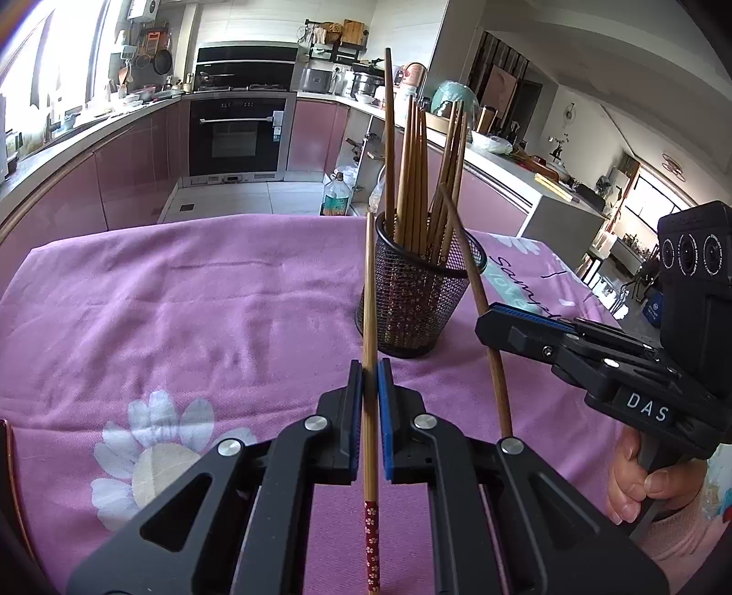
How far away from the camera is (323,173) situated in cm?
226.3

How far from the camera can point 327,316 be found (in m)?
0.248

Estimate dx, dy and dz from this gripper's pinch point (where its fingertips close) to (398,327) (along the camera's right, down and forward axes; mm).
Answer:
(24, -10, 86)

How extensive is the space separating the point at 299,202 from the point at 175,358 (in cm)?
194.0

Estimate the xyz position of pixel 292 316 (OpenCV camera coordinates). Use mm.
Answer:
(-66, 18, 238)

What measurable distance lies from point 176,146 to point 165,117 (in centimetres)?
38.6

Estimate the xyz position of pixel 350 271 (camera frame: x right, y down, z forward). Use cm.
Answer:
(-1.8, -2.6, 30.2)

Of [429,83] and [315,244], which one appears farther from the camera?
[429,83]

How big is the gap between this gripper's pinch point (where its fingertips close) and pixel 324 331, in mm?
111

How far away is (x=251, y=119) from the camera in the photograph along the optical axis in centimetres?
169.2

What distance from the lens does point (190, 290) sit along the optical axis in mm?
225

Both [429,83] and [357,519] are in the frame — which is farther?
[429,83]

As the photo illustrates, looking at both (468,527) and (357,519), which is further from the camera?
(357,519)

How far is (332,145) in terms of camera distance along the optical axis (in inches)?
81.15

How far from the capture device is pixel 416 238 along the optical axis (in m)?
0.225

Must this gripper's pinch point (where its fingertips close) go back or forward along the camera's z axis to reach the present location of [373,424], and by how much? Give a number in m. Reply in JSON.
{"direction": "back", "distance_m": 0.021}

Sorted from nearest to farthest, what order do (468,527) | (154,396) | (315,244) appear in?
(468,527) < (154,396) < (315,244)

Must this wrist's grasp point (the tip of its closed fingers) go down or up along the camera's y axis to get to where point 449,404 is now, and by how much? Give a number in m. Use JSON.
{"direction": "down", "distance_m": 0.053}

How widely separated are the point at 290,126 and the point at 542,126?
3.924 metres

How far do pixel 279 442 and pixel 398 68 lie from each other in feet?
6.754

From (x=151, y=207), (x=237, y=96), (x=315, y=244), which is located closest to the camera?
(x=315, y=244)

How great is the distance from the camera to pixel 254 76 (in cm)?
168.4

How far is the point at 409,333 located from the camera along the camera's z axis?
21.8cm

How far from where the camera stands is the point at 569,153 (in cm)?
350.7

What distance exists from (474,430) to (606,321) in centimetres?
39.5

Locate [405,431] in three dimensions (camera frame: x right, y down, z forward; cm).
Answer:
(1.1, 4.1, 7.8)
